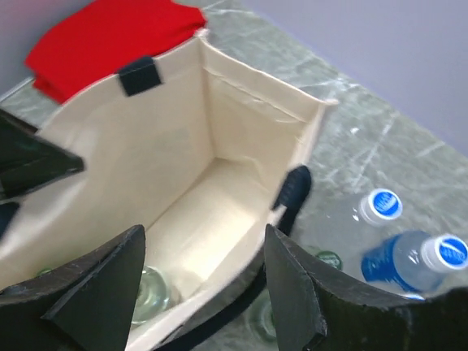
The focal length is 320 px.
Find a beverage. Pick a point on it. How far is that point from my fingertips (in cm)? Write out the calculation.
Where the fingertips would meet: at (202, 232), depth ~ 14.9 cm
Beverage: at (348, 227), depth ~ 33.0 cm
Forward = object depth - fingertip depth = 33.0 - 14.9 = 18.1 cm
Right of the fingertips ~ 14.5 cm
Down from the fingertips ~ 1.8 cm
Distance = sqrt(forward**2 + right**2 + down**2) = sqrt(18.1**2 + 14.5**2 + 1.8**2) = 23.3 cm
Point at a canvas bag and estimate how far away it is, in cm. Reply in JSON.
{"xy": [188, 152], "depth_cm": 43.2}
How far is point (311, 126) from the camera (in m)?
0.268
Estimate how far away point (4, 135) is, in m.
0.243
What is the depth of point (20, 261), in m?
0.276
